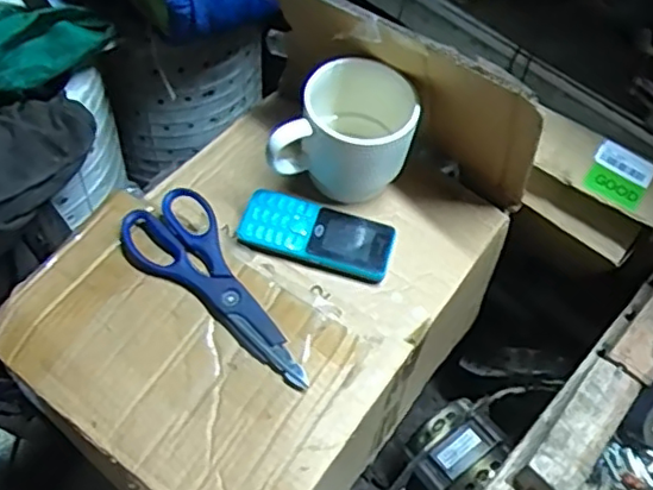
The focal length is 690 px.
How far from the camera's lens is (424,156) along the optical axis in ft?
2.212

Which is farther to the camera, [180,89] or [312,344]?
[180,89]

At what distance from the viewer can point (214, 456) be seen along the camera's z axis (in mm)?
489

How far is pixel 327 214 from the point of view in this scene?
0.591 meters

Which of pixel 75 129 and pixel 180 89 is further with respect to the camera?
pixel 180 89

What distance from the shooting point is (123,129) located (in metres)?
0.858

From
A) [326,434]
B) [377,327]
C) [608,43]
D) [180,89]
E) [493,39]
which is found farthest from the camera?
[180,89]

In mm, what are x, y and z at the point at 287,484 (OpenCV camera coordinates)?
(-27, 166, 478)

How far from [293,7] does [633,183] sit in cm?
34.2

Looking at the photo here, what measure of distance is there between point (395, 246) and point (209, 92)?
0.394 meters

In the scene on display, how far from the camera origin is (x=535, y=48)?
68.3cm

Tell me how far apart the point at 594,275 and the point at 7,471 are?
0.724 m

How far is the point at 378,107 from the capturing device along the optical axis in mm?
623

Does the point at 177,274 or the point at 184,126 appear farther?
the point at 184,126

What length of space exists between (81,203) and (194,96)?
7.79 inches

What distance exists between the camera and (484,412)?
814mm

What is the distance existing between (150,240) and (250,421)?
6.99 inches

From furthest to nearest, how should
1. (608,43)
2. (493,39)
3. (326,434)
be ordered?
(493,39) > (608,43) > (326,434)

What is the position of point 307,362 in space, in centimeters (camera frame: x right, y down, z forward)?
(-1.4, 8.6, 50.8)

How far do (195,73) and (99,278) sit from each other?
1.164 ft

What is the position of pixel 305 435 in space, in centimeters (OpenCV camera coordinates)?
(-1.5, 13.6, 49.3)

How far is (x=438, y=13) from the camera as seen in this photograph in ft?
2.399

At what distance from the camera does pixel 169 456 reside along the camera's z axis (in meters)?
0.495
